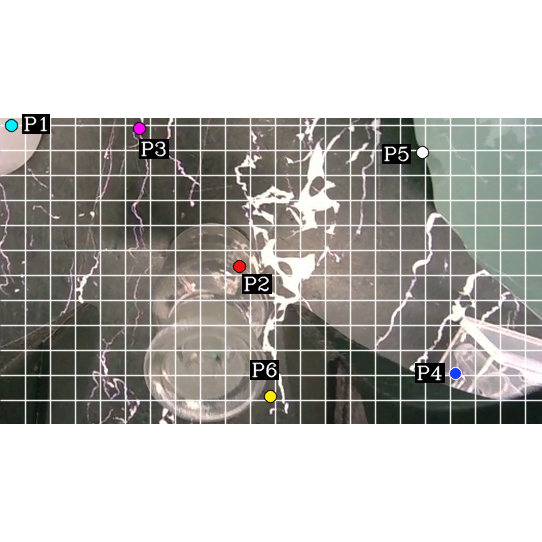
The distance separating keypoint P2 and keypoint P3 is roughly 8 centimetres.
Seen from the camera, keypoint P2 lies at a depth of 17 centimetres.
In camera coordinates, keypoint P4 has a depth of 26 centimetres.
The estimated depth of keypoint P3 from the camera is 19 centimetres.
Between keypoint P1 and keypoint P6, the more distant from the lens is keypoint P6.
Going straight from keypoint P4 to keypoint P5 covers 13 centimetres.
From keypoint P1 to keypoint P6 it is 19 centimetres.
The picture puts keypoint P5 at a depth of 21 centimetres.
